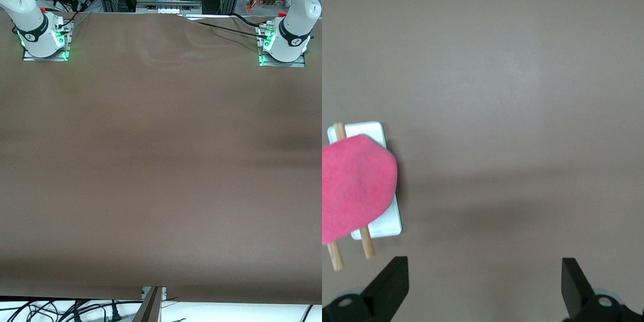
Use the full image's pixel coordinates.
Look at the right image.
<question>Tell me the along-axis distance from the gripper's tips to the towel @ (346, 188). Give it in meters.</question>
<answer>0.266 m</answer>
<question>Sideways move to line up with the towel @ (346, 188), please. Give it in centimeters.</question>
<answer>25.0 cm left</answer>
